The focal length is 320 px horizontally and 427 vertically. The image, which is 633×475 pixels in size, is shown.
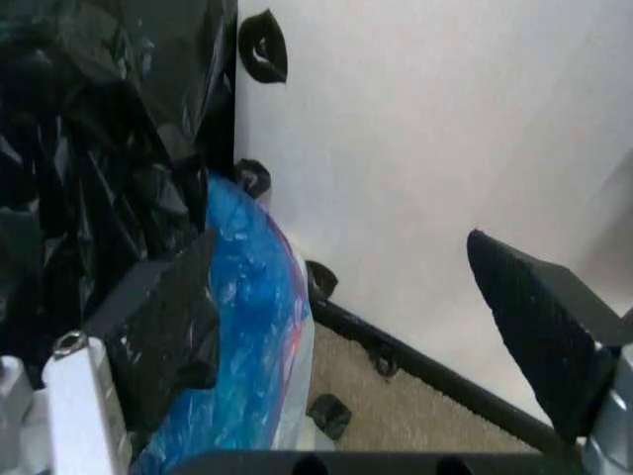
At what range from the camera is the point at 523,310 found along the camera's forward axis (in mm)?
95

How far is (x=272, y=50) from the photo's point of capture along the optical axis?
14.96 inches

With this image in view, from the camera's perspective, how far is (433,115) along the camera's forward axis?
0.350m

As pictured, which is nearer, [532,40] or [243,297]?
[532,40]

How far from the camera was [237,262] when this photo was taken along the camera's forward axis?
38.4 centimetres

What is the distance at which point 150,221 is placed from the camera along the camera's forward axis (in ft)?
0.961

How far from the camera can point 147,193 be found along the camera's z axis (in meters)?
0.292

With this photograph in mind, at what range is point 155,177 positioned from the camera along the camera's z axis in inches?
11.52

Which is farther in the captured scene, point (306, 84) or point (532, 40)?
point (306, 84)

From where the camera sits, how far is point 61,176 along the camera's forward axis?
9.68 inches

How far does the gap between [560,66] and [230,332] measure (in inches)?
15.50

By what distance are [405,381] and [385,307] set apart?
12.2 centimetres

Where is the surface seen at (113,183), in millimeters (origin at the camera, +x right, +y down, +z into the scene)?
(-176, -37, 278)

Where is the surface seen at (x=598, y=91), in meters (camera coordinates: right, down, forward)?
(0.258, -0.101, 0.288)

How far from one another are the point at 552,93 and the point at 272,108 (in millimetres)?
305

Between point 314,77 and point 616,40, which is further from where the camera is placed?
point 314,77

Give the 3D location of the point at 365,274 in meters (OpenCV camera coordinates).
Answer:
(0.081, 0.041, 0.507)

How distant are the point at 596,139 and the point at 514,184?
0.074m

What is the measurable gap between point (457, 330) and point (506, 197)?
193 millimetres

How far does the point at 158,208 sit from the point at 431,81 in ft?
0.944

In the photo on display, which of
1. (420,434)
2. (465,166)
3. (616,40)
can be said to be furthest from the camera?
(420,434)

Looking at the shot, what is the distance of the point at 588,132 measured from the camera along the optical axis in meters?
0.305

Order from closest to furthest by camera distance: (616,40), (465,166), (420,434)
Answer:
(616,40) < (465,166) < (420,434)
